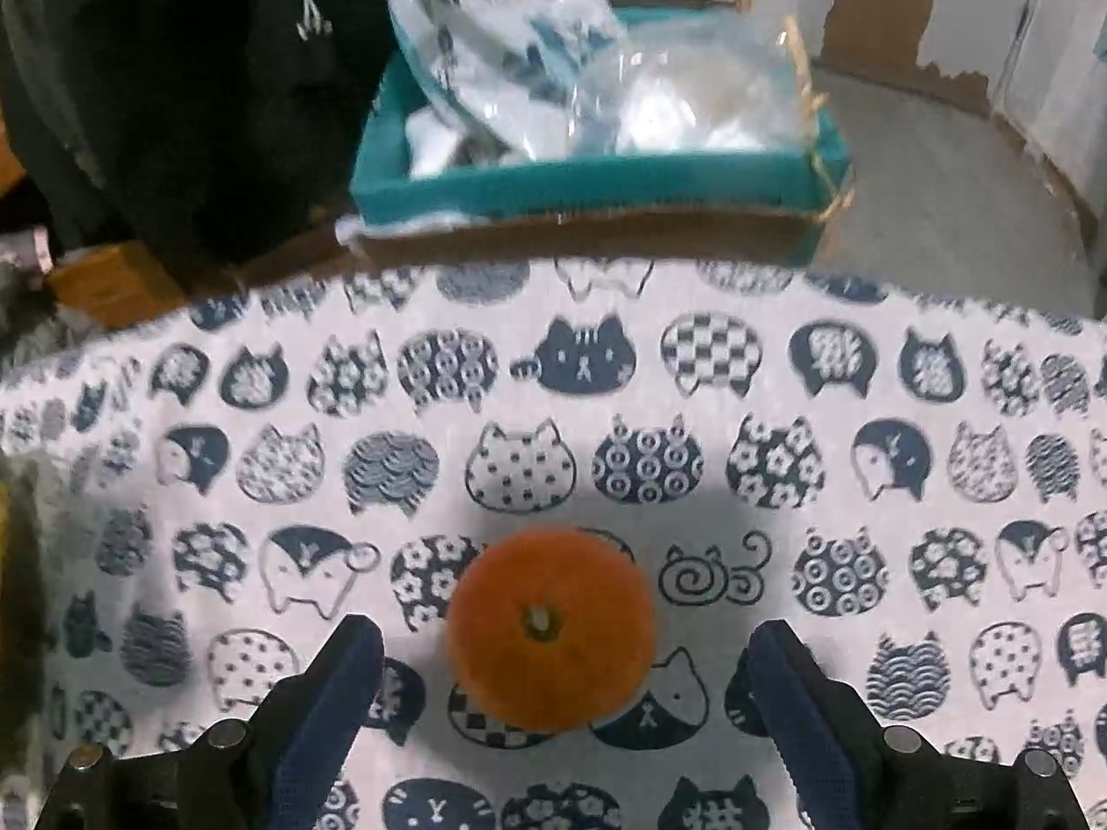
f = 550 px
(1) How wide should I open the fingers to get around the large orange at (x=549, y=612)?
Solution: 5.7 centimeters
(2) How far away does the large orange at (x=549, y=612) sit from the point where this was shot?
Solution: 13.8 centimeters
